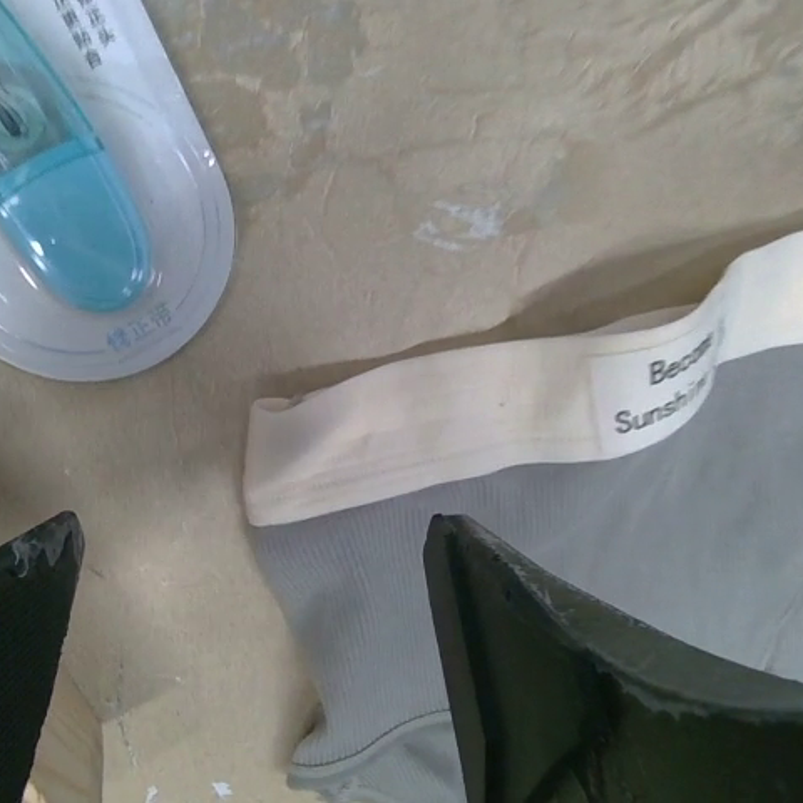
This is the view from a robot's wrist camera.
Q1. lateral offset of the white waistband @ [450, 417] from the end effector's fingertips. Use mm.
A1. right: 49 mm

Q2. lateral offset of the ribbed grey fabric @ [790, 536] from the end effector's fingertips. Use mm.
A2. right: 176 mm

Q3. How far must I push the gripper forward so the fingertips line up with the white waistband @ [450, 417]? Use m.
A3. approx. 0.054 m

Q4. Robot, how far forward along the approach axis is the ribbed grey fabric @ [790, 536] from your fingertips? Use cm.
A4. approx. 5.3 cm

